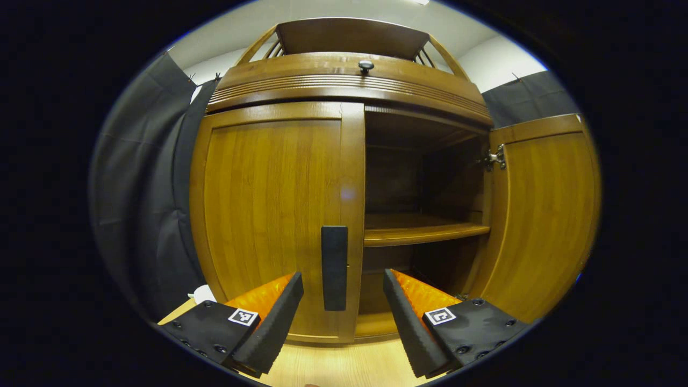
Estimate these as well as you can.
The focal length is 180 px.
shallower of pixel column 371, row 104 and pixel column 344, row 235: pixel column 344, row 235
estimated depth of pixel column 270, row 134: 21.6 centimeters
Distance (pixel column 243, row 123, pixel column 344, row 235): 23.6 centimeters
